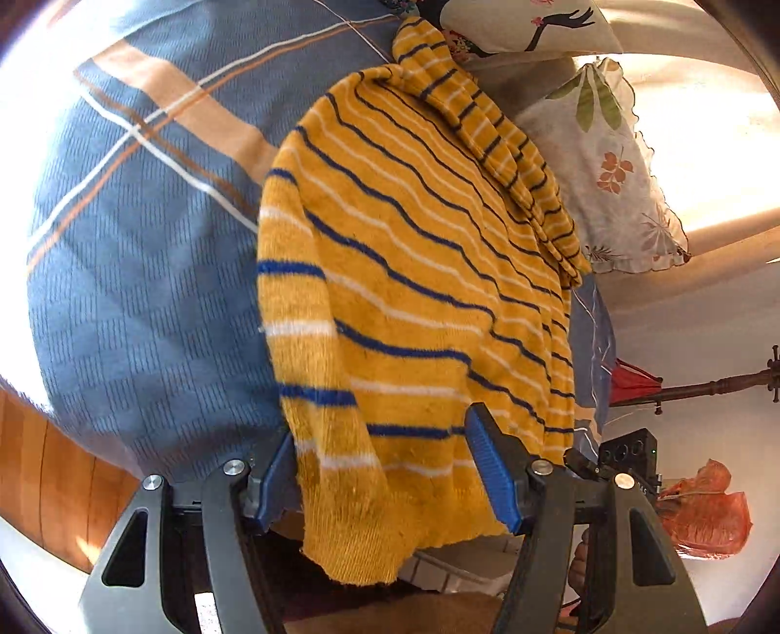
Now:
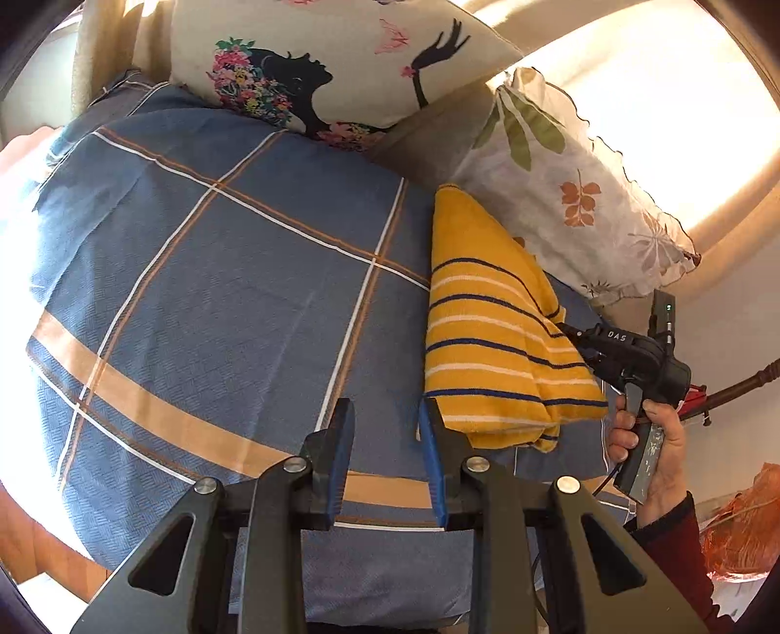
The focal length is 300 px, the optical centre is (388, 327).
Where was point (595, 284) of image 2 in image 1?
[598, 248]
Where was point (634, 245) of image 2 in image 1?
[643, 224]
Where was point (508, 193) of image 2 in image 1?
[561, 143]
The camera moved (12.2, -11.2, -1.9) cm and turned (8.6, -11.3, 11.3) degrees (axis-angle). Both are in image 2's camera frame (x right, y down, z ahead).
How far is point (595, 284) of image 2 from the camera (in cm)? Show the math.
Match in image 1: (598, 248)
Lens distortion: too large to triangulate
Depth by eye ≈ 47.0 cm
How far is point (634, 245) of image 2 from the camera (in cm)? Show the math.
Match in image 1: (643, 224)
Lens distortion: too large to triangulate
Depth by eye ≈ 34.5 cm
